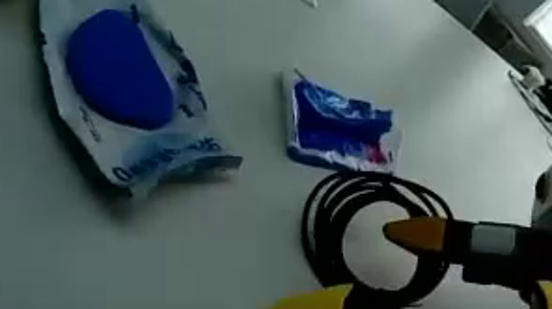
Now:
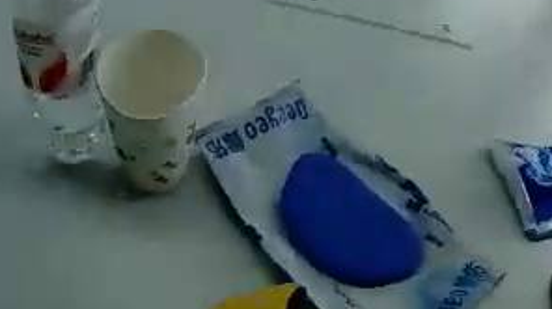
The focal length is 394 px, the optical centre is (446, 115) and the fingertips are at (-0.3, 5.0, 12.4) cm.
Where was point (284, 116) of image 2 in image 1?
out of view
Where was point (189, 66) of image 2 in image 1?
out of view
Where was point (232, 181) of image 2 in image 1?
[48, 4]
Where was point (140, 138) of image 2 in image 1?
out of view
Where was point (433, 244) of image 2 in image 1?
[184, 113]
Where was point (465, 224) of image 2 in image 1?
[225, 114]
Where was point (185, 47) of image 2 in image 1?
out of view
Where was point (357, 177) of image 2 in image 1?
[145, 42]
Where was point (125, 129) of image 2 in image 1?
out of view
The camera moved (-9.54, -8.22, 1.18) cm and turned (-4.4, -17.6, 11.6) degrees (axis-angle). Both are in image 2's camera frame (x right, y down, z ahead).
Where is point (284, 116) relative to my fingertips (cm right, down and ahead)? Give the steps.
In image 1: out of view, so can't triangulate
Depth ≈ 27.3 cm
Right of the camera ≈ -12.0 cm
Down from the camera ≈ 0.1 cm
From the fingertips = (right, down, depth) - fingertips = (-12.0, 0.1, 27.3) - (-0.3, 5.0, 12.4) = (-11.7, -4.9, 14.9) cm
Is that point where the fingertips would close? no
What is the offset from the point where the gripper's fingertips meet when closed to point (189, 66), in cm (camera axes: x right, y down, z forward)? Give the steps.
In image 1: out of view, so can't triangulate
Depth ≈ 19.1 cm
Right of the camera ≈ -14.9 cm
Down from the camera ≈ -2.9 cm
From the fingertips = (right, down, depth) - fingertips = (-14.9, -2.9, 19.1) - (-0.3, 5.0, 12.4) = (-14.6, -7.9, 6.7) cm
Is that point where the fingertips would close? no
